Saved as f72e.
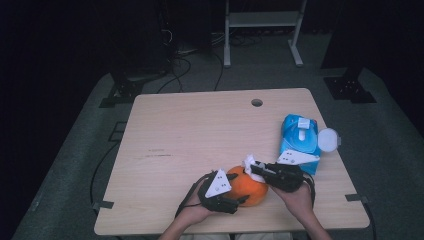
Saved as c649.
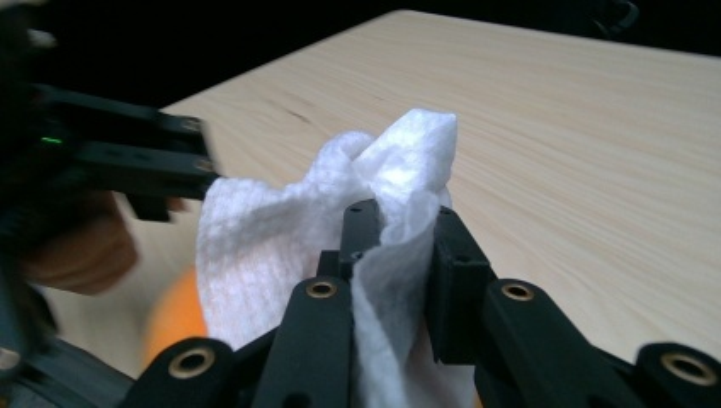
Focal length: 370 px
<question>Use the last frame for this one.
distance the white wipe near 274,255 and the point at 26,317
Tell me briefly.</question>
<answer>7.4 cm or so.</answer>
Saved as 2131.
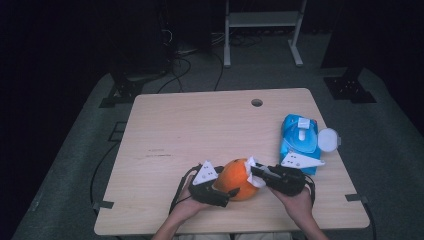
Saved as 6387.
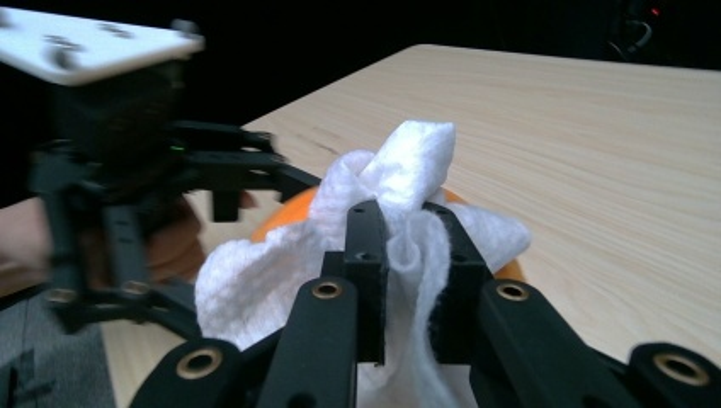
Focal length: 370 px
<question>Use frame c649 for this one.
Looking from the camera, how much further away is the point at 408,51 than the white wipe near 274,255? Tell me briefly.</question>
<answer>by 39.5 cm</answer>
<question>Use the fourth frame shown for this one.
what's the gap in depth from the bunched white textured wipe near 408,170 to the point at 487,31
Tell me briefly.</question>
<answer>Looks like 138.3 cm.</answer>
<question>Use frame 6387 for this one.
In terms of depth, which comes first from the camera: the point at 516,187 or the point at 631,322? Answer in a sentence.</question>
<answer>It looks like the point at 631,322 is nearer.</answer>
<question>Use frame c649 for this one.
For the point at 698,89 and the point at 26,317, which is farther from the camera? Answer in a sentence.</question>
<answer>I think the point at 698,89.</answer>
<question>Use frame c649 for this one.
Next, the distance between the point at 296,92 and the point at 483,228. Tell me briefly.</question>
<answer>Looks like 30.8 cm.</answer>
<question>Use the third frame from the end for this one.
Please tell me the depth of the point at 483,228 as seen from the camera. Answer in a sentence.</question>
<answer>The depth is 25.0 cm.</answer>
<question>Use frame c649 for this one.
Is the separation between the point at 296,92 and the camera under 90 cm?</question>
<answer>yes</answer>
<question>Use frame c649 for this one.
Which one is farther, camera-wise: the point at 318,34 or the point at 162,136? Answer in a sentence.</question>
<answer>The point at 318,34 is farther.</answer>
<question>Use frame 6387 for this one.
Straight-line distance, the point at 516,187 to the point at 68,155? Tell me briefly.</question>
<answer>29.8 cm or so.</answer>
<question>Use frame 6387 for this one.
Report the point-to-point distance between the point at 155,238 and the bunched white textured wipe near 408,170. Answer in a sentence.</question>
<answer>It's about 14.9 cm.</answer>
